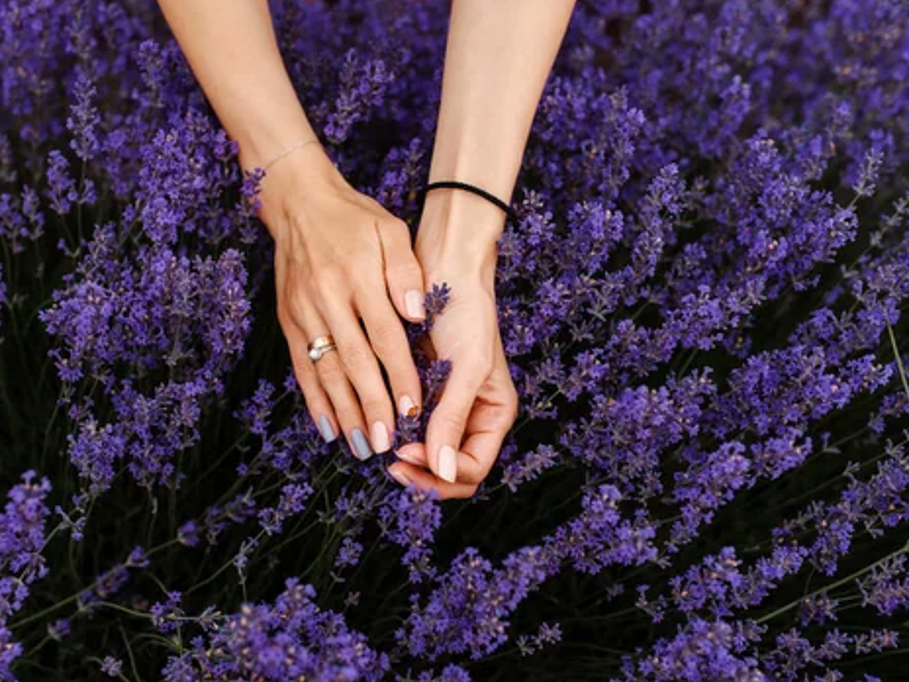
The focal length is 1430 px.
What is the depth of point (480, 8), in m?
0.959
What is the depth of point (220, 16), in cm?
94.7
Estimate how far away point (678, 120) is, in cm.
114.6
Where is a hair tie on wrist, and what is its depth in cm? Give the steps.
Position in the image: (475, 193)
Endpoints: (430, 183), (514, 210)
Apparent size = √((514 - 430)² + (210 - 183)²) = 88 px
Actual size ≈ 5.7 cm
Depth = focal length · actual size / apparent size = 1430 · 5.7 / 88 = 92.6 cm
